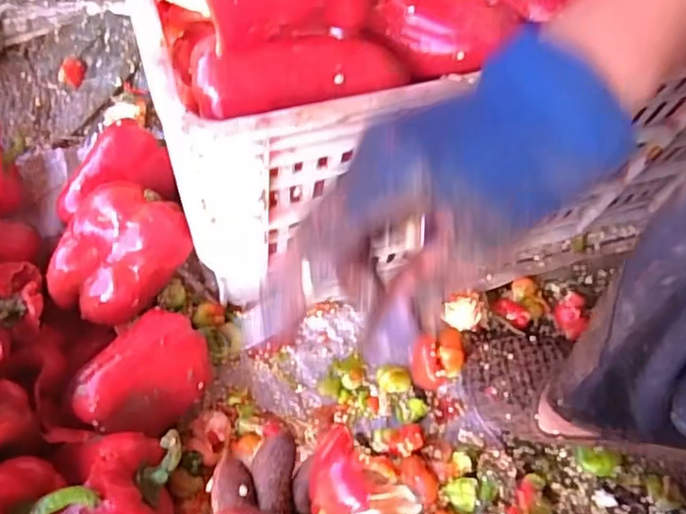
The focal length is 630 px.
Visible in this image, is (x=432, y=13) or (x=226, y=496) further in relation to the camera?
(x=432, y=13)

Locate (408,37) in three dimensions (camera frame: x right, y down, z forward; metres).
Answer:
(0.038, -0.136, 0.404)

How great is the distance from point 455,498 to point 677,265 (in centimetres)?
34.7

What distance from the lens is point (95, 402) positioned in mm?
456

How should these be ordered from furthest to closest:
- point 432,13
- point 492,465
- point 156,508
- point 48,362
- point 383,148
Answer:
point 492,465, point 48,362, point 156,508, point 432,13, point 383,148

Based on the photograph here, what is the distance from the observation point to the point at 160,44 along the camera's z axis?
1.180 feet

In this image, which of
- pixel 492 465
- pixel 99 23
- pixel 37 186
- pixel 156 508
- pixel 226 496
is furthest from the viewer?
pixel 99 23

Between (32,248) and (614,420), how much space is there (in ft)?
1.61

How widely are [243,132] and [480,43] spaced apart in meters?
0.16

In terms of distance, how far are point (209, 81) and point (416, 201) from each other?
17.2cm

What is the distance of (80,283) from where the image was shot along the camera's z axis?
510mm

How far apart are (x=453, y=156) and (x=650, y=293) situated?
10.0cm

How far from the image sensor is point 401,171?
0.24 meters

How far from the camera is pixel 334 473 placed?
277mm

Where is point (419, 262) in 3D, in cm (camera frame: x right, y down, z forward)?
(2.9, 0.2, 25.2)

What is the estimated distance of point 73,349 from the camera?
1.749 ft

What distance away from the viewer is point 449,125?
24.9 centimetres

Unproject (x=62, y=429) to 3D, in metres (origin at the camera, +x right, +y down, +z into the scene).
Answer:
(-0.213, 0.131, 0.449)

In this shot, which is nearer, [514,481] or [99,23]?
[514,481]

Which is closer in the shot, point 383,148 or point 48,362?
point 383,148

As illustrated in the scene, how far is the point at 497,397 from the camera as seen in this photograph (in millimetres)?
561

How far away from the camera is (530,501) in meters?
0.53

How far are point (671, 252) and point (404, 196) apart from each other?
0.321ft
